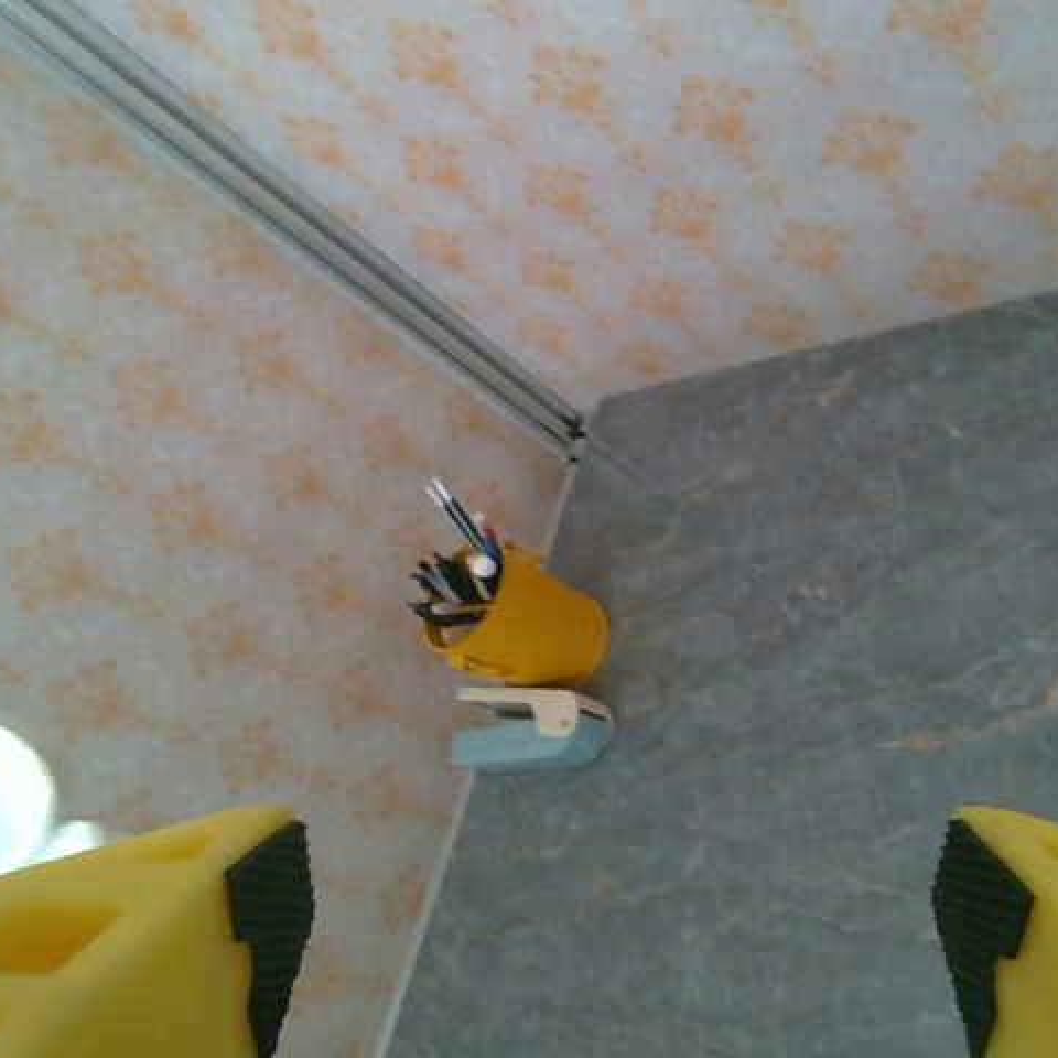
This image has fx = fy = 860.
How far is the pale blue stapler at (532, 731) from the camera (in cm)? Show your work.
Actual size ~ 5.8 cm
Edges: (532, 688), (532, 768)
Apparent size = 768 - 688 = 80 px
Distance = focal length * actual size / apparent size = 860 * 5.8 / 80 = 62.4 cm
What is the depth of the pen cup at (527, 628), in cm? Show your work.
Actual size ~ 9.4 cm
Edges: (483, 675), (569, 586)
Apparent size = sqrt((569 - 483)**2 + (675 - 586)**2) = 124 px
Distance = focal length * actual size / apparent size = 860 * 9.4 / 124 = 65.2 cm
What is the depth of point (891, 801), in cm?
48.2
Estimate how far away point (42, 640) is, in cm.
57.0
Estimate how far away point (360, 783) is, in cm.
72.8
